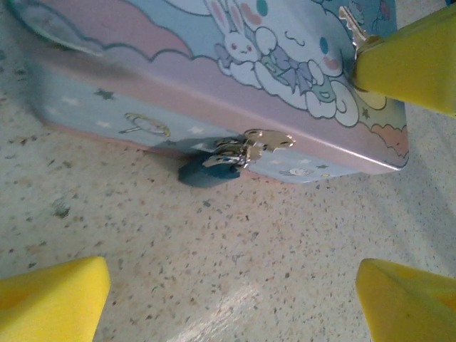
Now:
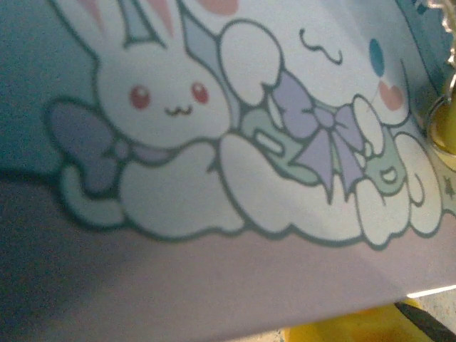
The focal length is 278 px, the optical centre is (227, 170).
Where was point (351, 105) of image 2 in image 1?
[307, 62]
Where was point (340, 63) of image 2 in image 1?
[303, 45]
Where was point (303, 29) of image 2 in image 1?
[286, 31]
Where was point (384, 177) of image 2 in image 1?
[322, 94]
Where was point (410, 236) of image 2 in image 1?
[333, 122]
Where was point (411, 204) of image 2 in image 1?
[337, 110]
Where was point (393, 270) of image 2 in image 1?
[324, 131]
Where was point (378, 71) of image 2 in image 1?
[324, 51]
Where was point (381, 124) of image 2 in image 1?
[323, 74]
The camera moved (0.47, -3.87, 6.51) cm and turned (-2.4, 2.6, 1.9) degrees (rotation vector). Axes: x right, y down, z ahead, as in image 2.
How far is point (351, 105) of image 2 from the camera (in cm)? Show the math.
Same point in image 1: (307, 62)
Lens distortion: small
Without the rotation = (307, 62) rotated by (2.4, -2.6, -1.9) degrees = (291, 47)
Disparity in x = 291 - 351 = -60 px
Pixels from centre = 291 - 227 = 64 px
Depth = (focal length · move right - pixels from centre · move ahead) / disparity = (278 · 0.47 - 64 · 6.51) / (-60) = (130.66 - 416.64) / (-60) = -285.98 / (-60) = 4.8 cm
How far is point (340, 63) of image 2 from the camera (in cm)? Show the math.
Same point in image 1: (303, 45)
Lens distortion: small
Without the rotation = (303, 45) rotated by (2.4, -2.6, -1.9) degrees = (287, 30)
Disparity in x = 287 - 340 = -53 px
Pixels from centre = 287 - 227 = 60 px
Depth = (focal length · move right - pixels from centre · move ahead) / disparity = (278 · 0.47 - 60 · 6.51) / (-53) = (130.66 - 390.6) / (-53) = -259.94 / (-53) = 4.9 cm
